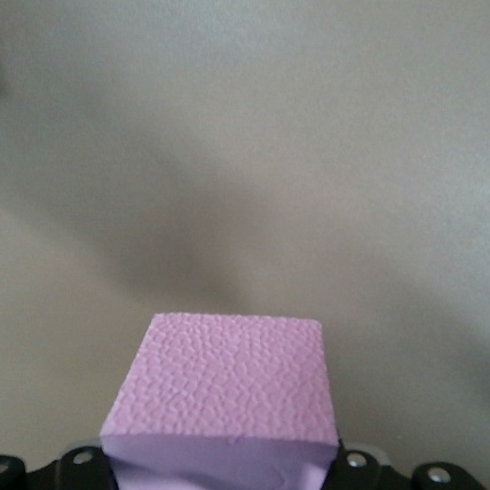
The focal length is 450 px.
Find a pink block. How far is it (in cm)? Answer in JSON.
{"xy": [219, 436], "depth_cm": 10.8}
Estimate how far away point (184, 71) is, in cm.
23.7
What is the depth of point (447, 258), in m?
0.250
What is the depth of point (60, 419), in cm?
32.7
